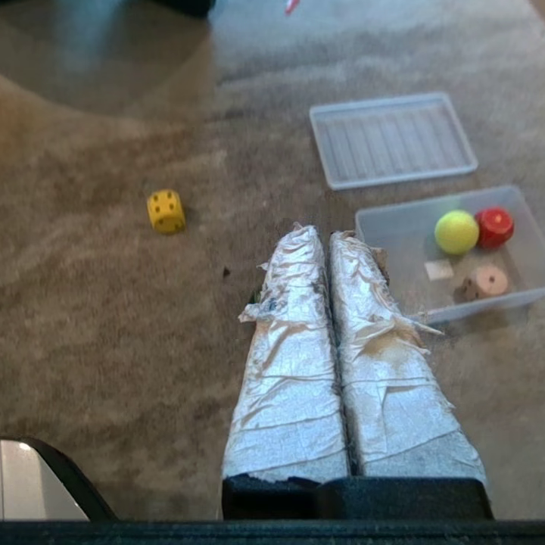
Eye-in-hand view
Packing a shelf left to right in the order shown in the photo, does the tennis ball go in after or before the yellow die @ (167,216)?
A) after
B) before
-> A
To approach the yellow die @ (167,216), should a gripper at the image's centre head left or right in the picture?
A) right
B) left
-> B
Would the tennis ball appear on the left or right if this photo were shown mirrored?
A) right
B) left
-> B
